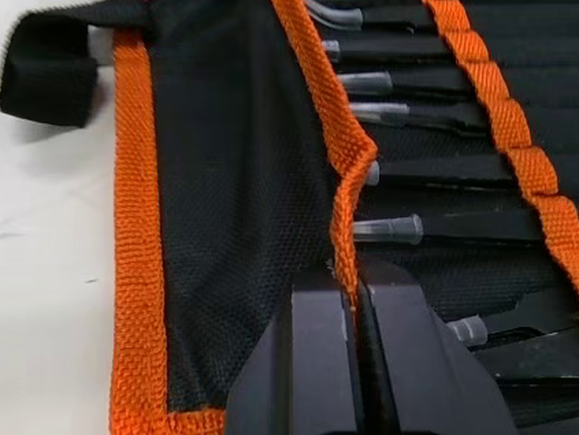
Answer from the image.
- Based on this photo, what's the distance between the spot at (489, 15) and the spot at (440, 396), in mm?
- approximately 141 millimeters
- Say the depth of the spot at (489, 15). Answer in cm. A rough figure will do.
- approximately 17 centimeters
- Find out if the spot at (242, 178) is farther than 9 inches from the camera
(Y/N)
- N
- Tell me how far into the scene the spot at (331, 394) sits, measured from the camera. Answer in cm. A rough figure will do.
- approximately 6 centimeters
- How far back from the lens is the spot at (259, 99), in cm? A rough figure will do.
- approximately 13 centimeters
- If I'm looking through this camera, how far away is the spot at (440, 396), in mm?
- approximately 62 millimeters
